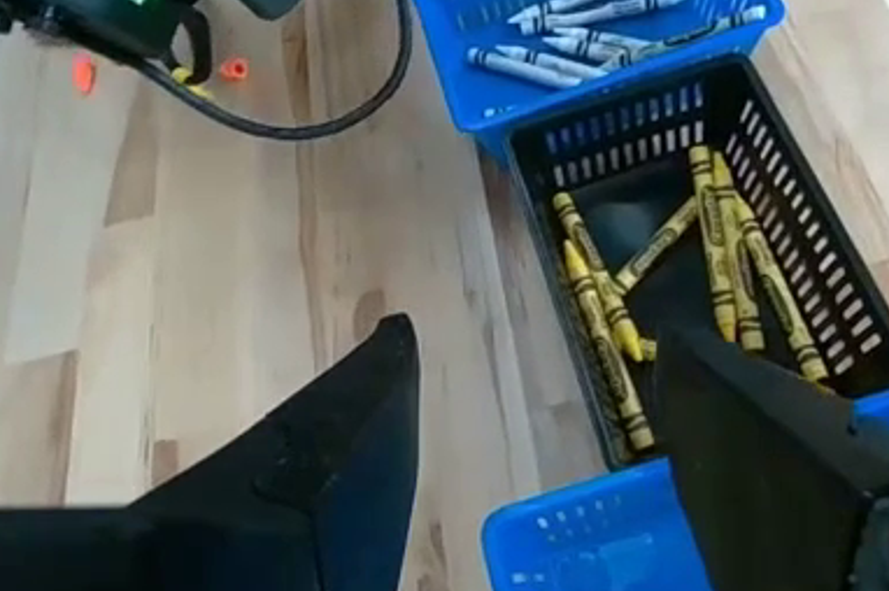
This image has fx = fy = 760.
Which way is the black basket seen at (x=720, y=271), left or right of the gripper jaws? Tell me briefly. Looks like right.
How far is it, along the gripper's heading, from the fingertips to the black basket seen at (x=720, y=271)? Answer in a sentence. I'd say 20.3cm.
